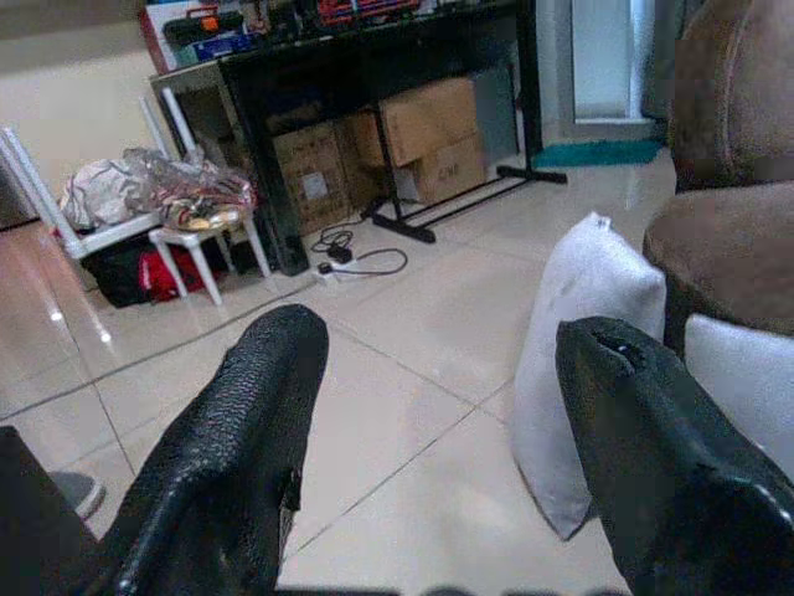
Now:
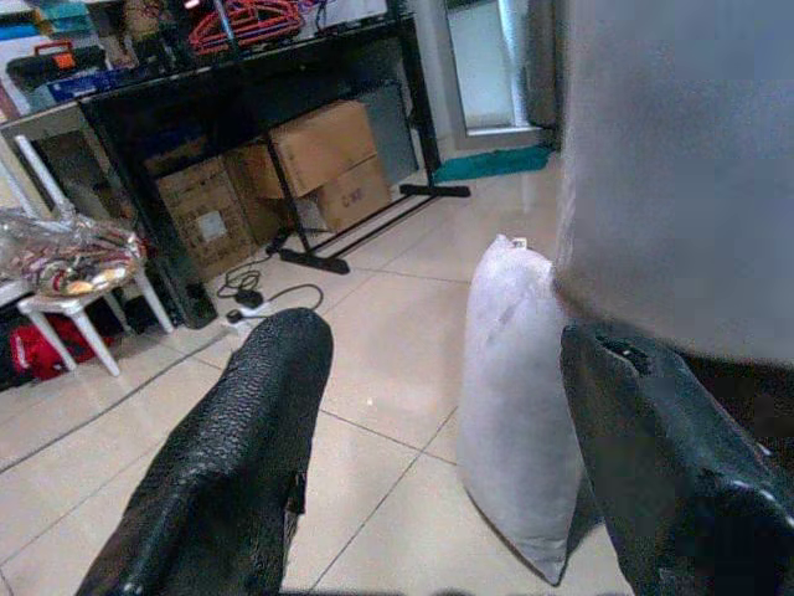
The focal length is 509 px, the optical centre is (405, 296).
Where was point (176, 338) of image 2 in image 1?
[272, 281]
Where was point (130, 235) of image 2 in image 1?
[246, 183]
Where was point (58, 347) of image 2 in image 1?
[175, 275]
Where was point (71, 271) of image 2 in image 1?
[194, 209]
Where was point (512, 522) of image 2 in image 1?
[539, 476]
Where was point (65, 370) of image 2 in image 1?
[178, 296]
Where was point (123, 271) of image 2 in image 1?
[235, 215]
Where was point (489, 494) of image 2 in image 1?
[526, 451]
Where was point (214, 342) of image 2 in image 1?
[303, 288]
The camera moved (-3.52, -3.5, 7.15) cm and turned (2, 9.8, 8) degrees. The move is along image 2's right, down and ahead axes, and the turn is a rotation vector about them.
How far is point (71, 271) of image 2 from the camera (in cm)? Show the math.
Same point in image 1: (194, 209)
Lens distortion: small
With the camera's turn undone = (194, 209) rotated by (-2, -9.8, -8) degrees = (74, 259)
Disparity in y = 259 − 271 = -12 px
Pixels from centre = 259 − 296 = -37 px
Depth = (focal length × move down − pixels from centre × move ahead) / disparity = (509 × (-3.5) − (-37) × 7.15) / (-12) = (-1781.5 − (-264.55)) / (-12) = -1516.95 / (-12) = 126.4 cm
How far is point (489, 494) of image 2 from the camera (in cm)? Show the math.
Same point in image 1: (526, 451)
Lens distortion: small
With the camera's turn undone = (526, 451) rotated by (-2, -9.8, -8) degrees = (459, 454)
Disparity in y = 454 − 494 = -40 px
Pixels from centre = 454 − 296 = 158 px
Depth = (focal length × move down − pixels from centre × move ahead) / disparity = (509 × (-3.5) − 158 × 7.15) / (-40) = (-1781.5 − 1129.7) / (-40) = -2911.2 / (-40) = 72.8 cm
